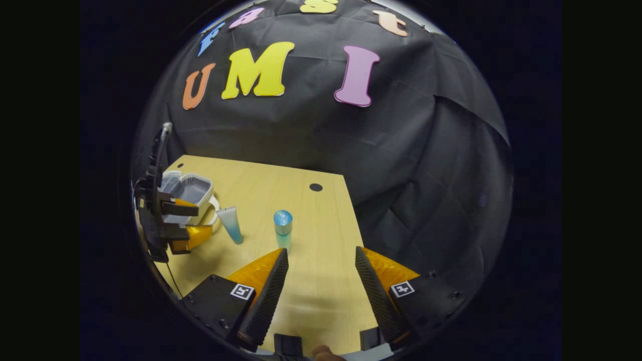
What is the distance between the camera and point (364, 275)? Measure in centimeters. around 11.4 cm
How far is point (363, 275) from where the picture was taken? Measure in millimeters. around 115 mm
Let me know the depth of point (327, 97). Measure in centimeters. around 55.6 cm
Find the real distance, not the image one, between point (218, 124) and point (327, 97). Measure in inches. around 20.9 in
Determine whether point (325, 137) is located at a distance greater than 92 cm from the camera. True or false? false
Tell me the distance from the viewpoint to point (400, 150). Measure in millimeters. around 734 mm
